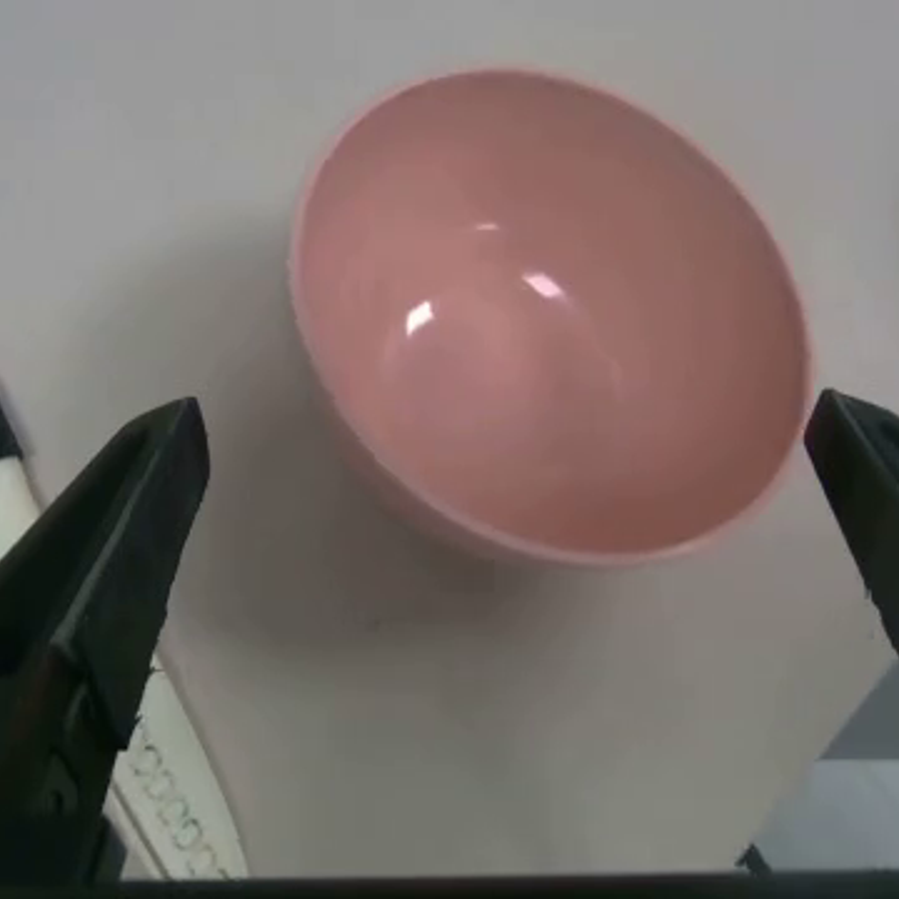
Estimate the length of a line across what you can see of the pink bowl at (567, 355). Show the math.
True size ~ 14.5 cm
Opposite edges: (435, 80), (663, 553)
Apparent size = sqrt((663 - 435)**2 + (553 - 80)**2) = 525 px
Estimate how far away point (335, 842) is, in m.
0.21
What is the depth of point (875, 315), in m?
0.36
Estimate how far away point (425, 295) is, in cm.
26.6
